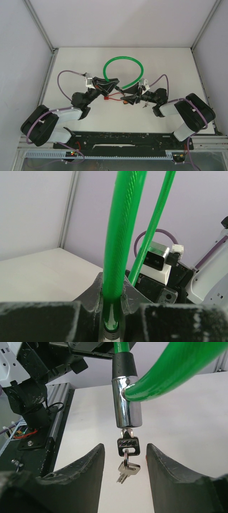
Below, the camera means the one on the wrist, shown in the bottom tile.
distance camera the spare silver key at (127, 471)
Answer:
0.12 m
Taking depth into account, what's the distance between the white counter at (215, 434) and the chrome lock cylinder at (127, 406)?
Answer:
0.37 m
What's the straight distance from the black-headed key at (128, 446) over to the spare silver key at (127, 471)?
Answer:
0.02 m
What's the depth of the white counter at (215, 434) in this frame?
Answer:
0.38 m
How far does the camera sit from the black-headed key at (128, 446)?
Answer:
0.12 m
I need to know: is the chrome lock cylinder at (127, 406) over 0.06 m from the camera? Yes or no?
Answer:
yes
